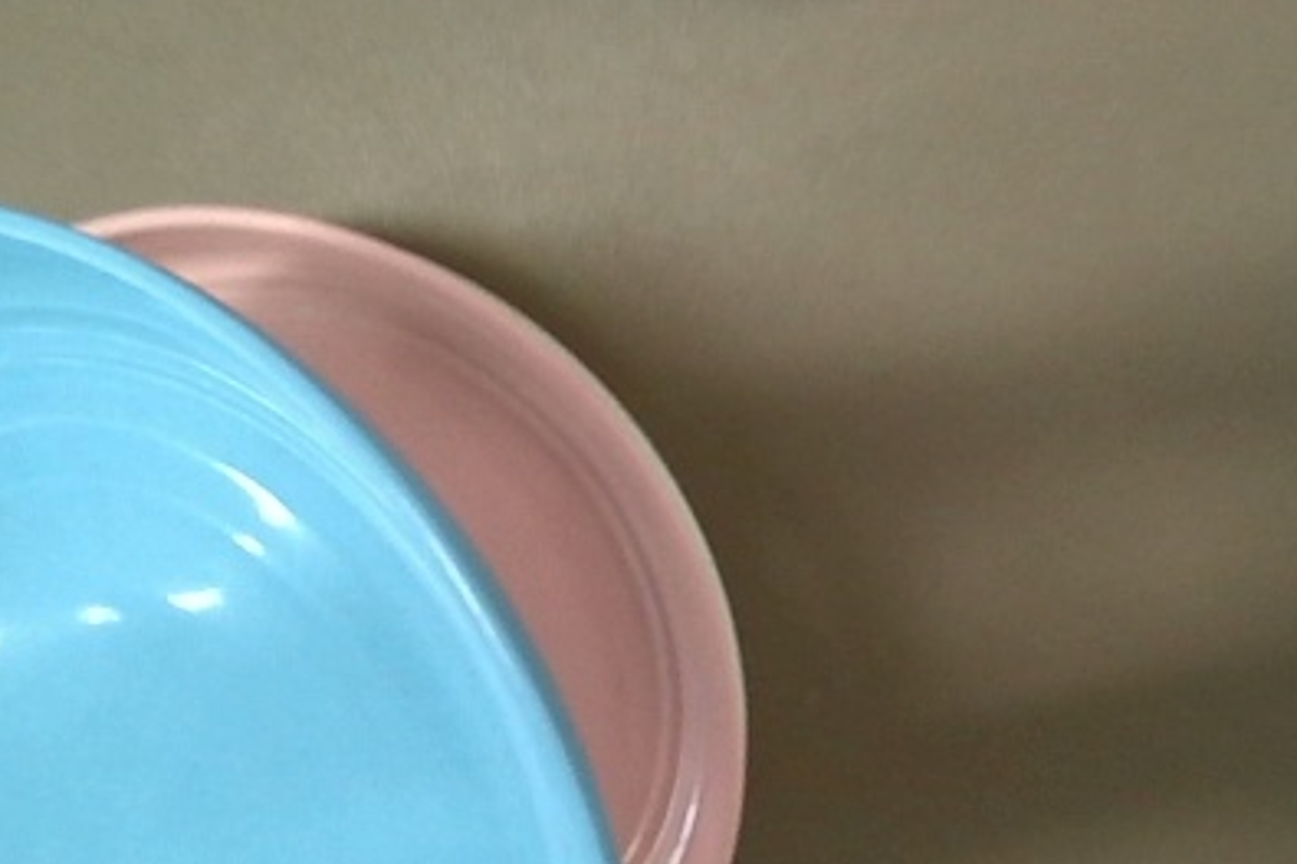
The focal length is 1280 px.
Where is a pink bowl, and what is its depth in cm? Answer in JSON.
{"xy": [569, 504], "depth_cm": 24.9}
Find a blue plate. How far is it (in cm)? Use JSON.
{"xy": [132, 806], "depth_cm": 16.6}
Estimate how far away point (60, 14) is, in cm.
26.1
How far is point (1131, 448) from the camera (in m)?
0.248
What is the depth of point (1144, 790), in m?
0.264
